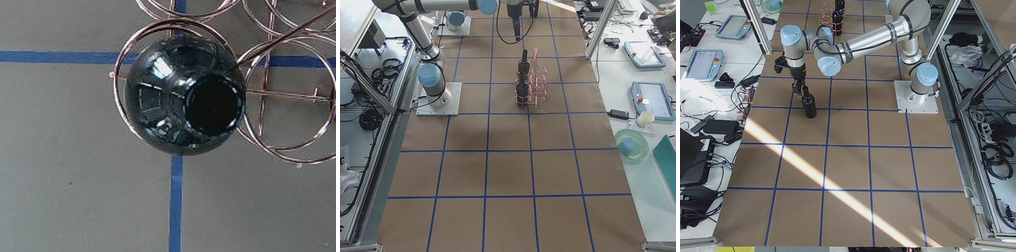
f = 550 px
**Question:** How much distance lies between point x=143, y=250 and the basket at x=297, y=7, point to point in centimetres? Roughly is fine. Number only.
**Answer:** 25

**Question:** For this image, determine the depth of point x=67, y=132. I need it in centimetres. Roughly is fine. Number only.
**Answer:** 47

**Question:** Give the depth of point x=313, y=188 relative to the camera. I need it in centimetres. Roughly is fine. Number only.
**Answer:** 49

